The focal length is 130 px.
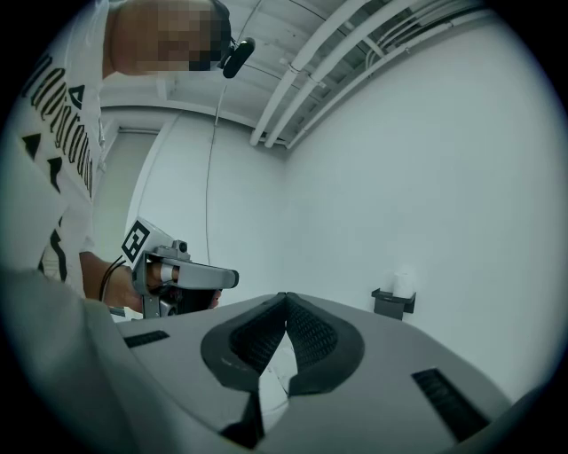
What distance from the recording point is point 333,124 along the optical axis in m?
0.951

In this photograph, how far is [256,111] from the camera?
47.35 inches

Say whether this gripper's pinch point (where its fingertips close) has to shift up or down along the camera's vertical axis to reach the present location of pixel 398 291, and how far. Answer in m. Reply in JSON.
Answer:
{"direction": "down", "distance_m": 0.201}

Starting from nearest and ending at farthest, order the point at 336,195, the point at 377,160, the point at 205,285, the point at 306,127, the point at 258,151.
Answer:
1. the point at 205,285
2. the point at 377,160
3. the point at 336,195
4. the point at 306,127
5. the point at 258,151

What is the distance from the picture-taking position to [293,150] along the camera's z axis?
1.492 meters

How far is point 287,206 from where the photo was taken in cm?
145.6

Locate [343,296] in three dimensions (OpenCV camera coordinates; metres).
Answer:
(0.363, 0.437, 0.744)

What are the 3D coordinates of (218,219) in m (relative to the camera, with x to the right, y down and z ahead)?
(-0.614, -0.067, 1.173)

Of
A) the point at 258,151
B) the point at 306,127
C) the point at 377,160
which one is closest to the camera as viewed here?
the point at 377,160

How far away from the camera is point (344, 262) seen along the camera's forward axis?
2.552ft

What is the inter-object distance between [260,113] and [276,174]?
0.738 metres

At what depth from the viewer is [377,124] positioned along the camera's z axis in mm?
615

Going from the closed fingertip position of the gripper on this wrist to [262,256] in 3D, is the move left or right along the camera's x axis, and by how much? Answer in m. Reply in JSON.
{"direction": "left", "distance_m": 0.219}

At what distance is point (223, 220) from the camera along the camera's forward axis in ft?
3.906

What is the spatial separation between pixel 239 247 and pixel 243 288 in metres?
0.394

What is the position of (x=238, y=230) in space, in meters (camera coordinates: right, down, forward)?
(-0.445, 0.033, 1.243)

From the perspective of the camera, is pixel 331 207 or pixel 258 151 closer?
pixel 331 207

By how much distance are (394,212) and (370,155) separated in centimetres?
38.1

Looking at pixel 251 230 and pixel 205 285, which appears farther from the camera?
pixel 251 230

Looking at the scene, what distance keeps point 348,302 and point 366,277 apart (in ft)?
0.658

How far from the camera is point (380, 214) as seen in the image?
61.7cm

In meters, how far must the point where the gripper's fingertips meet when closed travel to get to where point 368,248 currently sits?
0.719

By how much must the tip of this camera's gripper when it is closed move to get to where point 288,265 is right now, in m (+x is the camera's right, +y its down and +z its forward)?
(0.047, 0.335, 1.199)

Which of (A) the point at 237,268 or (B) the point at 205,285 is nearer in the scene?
(B) the point at 205,285

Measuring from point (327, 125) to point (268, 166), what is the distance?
77.8 cm

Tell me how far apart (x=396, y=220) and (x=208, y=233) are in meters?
1.357

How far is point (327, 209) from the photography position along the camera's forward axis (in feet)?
3.145
